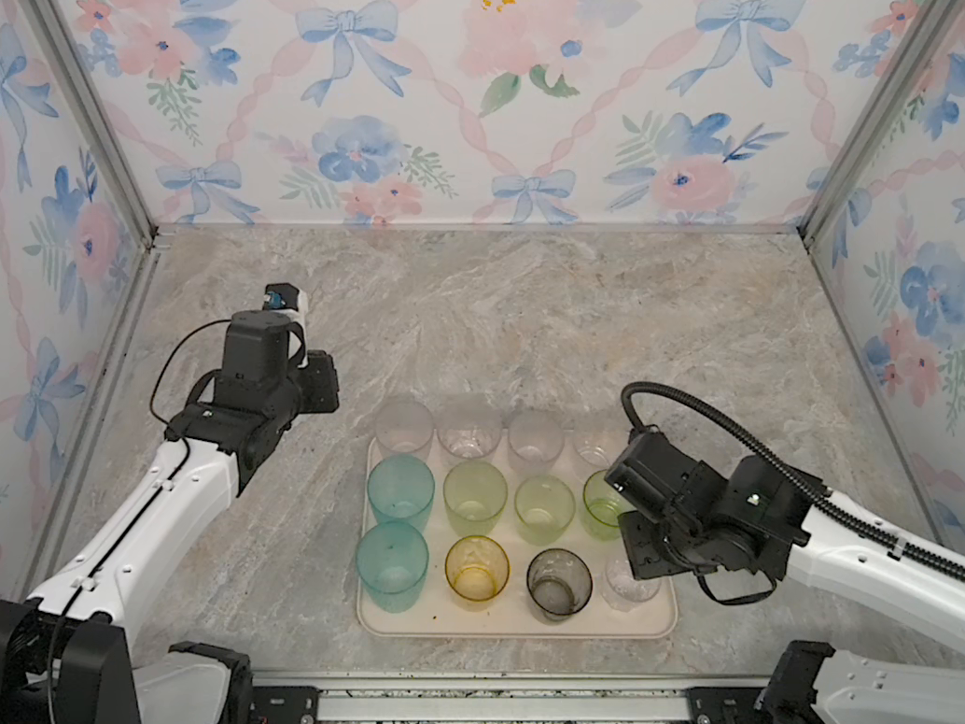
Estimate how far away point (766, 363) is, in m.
1.074
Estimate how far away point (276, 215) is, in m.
1.268
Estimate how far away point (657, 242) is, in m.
1.246
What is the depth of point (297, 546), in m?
0.884
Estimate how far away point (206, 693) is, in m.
0.620
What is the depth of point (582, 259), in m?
1.212
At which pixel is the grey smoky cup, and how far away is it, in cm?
(559, 585), 84.5 cm
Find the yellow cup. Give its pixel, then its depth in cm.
(477, 571), 85.7 cm
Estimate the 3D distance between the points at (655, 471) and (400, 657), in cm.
40.5
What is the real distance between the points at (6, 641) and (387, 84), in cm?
87.1
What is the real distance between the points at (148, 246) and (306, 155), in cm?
34.4
